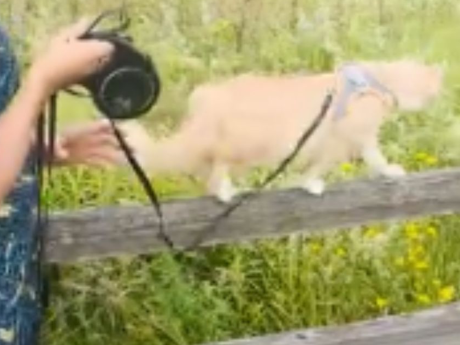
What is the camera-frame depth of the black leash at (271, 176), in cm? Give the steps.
Edges: (333, 96), (190, 251)
Real size across the view ≈ 26.6 cm
Size in the image = √((333 - 190)² + (251 - 96)²) = 211 px
Focal length ≈ 1300 px
Depth = focal length × real size / size in the image = 1300 × 26.6 / 211 = 163.9 cm
